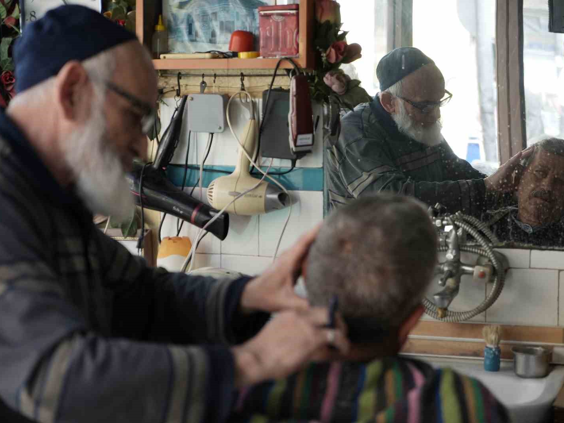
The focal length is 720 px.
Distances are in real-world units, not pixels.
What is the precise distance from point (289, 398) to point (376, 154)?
1.13 m

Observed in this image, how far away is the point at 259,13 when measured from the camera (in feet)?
6.98

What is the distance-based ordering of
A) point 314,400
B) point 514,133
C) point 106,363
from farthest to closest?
1. point 514,133
2. point 314,400
3. point 106,363

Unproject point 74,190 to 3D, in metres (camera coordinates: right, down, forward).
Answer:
(-0.35, -0.04, 1.22)

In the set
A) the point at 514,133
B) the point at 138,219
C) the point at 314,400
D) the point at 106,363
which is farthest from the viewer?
the point at 138,219

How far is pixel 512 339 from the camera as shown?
2051 millimetres

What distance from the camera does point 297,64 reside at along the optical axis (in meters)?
2.10

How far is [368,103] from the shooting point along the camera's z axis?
2110mm

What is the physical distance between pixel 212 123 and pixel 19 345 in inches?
55.1

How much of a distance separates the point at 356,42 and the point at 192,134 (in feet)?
1.95

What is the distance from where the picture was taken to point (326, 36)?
2.12 metres

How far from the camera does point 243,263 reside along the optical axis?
2.30 m

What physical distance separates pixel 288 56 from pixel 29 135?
1.10 meters

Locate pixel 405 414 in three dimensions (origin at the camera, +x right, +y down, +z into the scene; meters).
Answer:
(0.18, 0.29, 1.04)

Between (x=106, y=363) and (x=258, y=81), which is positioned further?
(x=258, y=81)

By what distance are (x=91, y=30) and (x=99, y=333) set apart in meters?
0.51

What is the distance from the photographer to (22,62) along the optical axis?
47.2 inches

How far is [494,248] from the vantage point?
2034 mm

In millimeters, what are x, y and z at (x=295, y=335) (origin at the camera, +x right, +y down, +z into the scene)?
(18, 167, 970)

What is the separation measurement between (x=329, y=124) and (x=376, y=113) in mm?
141

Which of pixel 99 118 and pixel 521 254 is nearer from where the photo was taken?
pixel 99 118

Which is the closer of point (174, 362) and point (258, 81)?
point (174, 362)

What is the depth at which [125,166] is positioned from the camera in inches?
49.8
